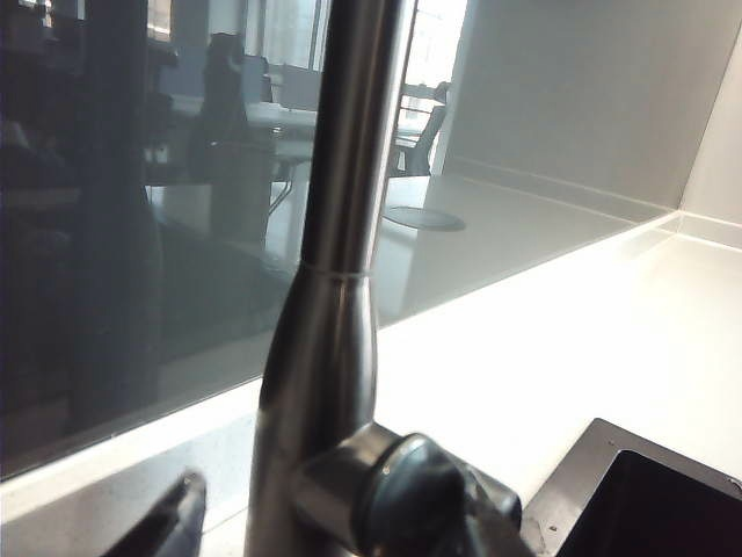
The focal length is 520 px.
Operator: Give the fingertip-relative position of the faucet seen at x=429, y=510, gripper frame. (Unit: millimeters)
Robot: Right by 18mm, down by 4mm, back by 1mm
